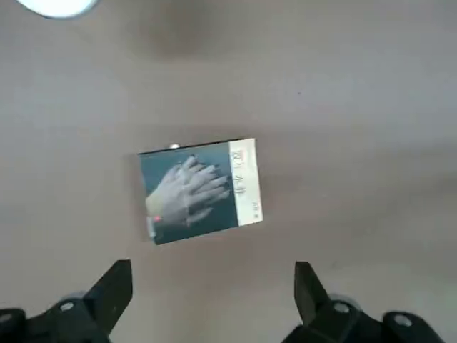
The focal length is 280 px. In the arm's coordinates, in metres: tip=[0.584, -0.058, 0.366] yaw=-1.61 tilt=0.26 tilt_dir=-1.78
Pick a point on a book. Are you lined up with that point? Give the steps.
Book: pixel (200, 191)
Where the gripper would land: (177, 172)
Error right in the picture ~ 0.039 m
Error up in the picture ~ -0.035 m
Picture right, in the arm's axes = (cos(yaw), sin(yaw)) = (cos(-1.61), sin(-1.61)) = (-0.039, -0.999)
Picture up, in the arm's axes = (-sin(yaw), cos(yaw)) = (0.999, -0.039)
Move = error right * picture right + error up * picture up = 0.039 * (-0.039, -0.999) + (-0.035) * (0.999, -0.039) = (-0.036, -0.038) m
New position = tip + move = (0.584, -0.058) + (-0.036, -0.038) = (0.548, -0.096) m
Distance to move = sqrt((-0.036)**2 + (-0.038)**2) = 0.052 m
Lined up (within 0.02 m)? 0.052 >= 0.02, so no
